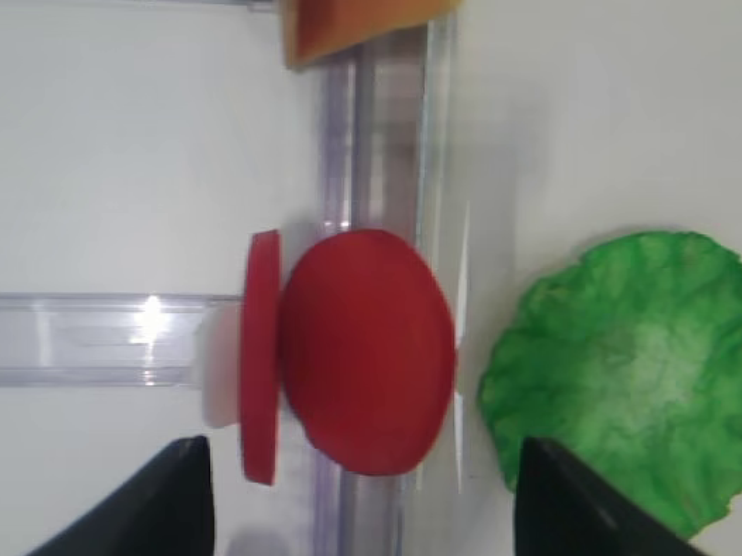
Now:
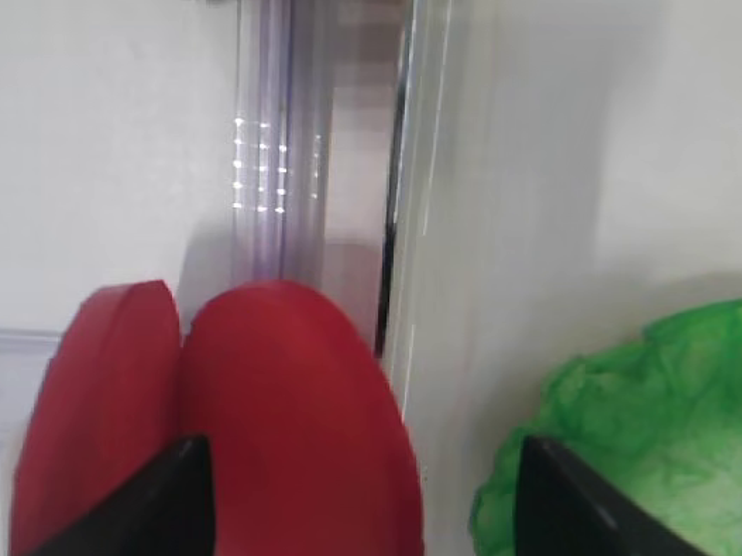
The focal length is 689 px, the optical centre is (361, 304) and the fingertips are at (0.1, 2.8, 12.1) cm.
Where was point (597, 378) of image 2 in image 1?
[552, 293]
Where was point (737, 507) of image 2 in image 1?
[653, 377]
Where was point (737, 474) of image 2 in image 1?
[650, 353]
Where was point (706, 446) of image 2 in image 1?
[627, 335]
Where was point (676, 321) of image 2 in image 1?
[599, 249]
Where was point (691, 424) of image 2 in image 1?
[616, 320]
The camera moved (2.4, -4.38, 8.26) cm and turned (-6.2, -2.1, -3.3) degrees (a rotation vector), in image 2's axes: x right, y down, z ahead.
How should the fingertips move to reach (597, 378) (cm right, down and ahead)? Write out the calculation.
Match in image 1: (552, 293)
Lens distortion: small
Corrected for the turn = (552, 293) rotated by (6.2, 2.1, 3.3) degrees = (583, 229)
Disparity in y = 229 - 378 = -149 px
Pixels from centre = 229 - 304 = -75 px
Depth = (focal length * move down - pixels from centre * move ahead) / disparity = (689 * (-4.38) - (-75) * 8.26) / (-149) = (-3017.82 - (-619.5)) / (-149) = -2398.32 / (-149) = 16.1 cm
Right of the camera = (x - centre x) * depth / focal length = (597 - 361) * 16.1 / 689 = 5.5 cm
Down from the camera = (y - centre y) * depth / focal length = (378 - 304) * 16.1 / 689 = 1.7 cm
From the fingertips = (right, down, depth) - fingertips = (5.5, 1.7, 16.1) - (0.1, 2.8, 12.1) = (5.4, -1.1, 4.0) cm
Between the fingers? no
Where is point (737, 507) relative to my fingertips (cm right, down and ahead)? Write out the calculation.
Match in image 1: (653, 377)
Lens distortion: small
Corrected for the turn = (653, 377) rotated by (6.2, 2.1, 3.3) degrees = (679, 320)
Disparity in y = 320 - 507 = -187 px
Pixels from centre = 320 - 304 = 16 px
Depth = (focal length * move down - pixels from centre * move ahead) / disparity = (689 * (-4.38) - 16 * 8.26) / (-187) = (-3017.82 - 132.16) / (-187) = -3149.98 / (-187) = 16.8 cm
Right of the camera = (x - centre x) * depth / focal length = (737 - 361) * 16.8 / 689 = 9.2 cm
Down from the camera = (y - centre y) * depth / focal length = (507 - 304) * 16.8 / 689 = 4.9 cm
From the fingertips = (right, down, depth) - fingertips = (9.2, 4.9, 16.8) - (0.1, 2.8, 12.1) = (9.1, 2.1, 4.7) cm
Between the fingers? no
